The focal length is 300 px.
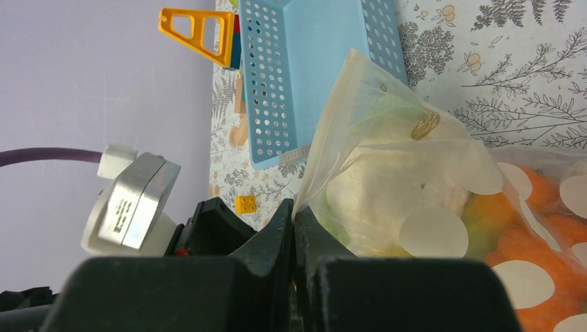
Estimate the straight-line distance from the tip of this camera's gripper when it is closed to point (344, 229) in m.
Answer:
0.08

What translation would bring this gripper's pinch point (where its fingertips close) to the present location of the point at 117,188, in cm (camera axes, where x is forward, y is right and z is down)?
(0.3, -9.1, -0.8)

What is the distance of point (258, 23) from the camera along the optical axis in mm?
466

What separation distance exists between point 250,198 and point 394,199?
1.228 feet

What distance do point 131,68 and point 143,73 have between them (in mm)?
26

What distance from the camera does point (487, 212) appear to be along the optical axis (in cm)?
22.1

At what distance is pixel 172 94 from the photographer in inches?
29.13

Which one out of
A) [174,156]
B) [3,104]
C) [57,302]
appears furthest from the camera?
[174,156]

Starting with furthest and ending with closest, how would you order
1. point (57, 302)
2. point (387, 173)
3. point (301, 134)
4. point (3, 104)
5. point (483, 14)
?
point (3, 104) > point (301, 134) > point (483, 14) > point (387, 173) > point (57, 302)

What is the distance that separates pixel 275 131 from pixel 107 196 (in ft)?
0.99

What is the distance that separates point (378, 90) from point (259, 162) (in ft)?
0.71

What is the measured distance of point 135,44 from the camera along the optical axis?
68.3 centimetres

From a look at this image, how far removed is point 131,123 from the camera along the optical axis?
2.245ft

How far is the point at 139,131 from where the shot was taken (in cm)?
69.6

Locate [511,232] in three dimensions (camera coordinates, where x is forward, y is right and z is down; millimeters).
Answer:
(215, 157, 46)

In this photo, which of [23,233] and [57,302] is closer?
[57,302]

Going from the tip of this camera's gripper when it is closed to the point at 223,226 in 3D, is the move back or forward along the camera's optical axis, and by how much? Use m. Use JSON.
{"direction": "forward", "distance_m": 0.074}

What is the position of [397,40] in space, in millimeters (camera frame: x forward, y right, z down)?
(321, 109, -139)

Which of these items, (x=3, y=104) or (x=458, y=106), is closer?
(x=458, y=106)

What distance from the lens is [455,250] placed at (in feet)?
0.71

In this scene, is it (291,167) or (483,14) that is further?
(291,167)

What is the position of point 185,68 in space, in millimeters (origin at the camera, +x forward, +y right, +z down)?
(759, -281, -256)

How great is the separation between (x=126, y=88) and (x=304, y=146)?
0.55 metres

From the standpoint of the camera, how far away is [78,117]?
0.62 metres

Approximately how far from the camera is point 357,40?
37.7 centimetres

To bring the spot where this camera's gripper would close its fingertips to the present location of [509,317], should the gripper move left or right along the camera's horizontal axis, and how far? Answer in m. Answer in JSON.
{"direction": "right", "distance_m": 0.023}

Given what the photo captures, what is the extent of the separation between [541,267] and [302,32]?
410 mm
